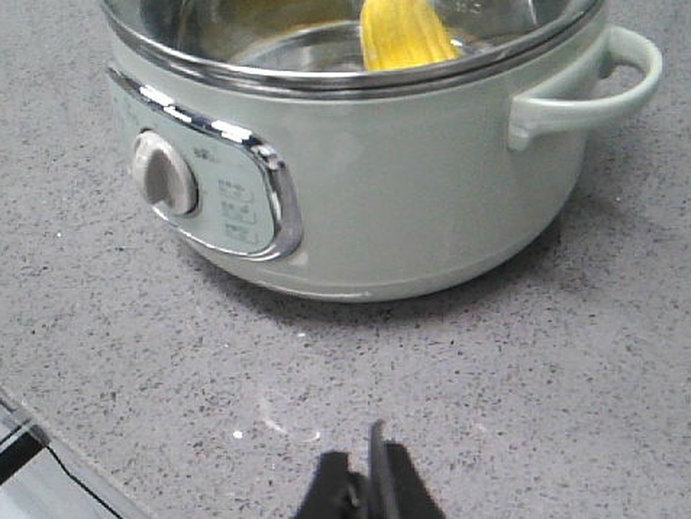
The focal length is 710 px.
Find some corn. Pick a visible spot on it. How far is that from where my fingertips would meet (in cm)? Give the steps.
Where the fingertips would meet: pixel (370, 503), depth ≈ 11.7 cm
Corn: pixel (403, 34), depth ≈ 37.4 cm
Forward = object depth - fingertip depth = 37.4 - 11.7 = 25.7 cm
Right of the fingertips ≈ 2.4 cm
Down from the fingertips ≈ -17.5 cm
Distance = √(forward² + right² + down²) = √(25.7² + 2.4² + (-17.5)²) = 31.2 cm
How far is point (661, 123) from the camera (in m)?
0.47
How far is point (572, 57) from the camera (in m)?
0.29
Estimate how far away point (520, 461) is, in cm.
31.3
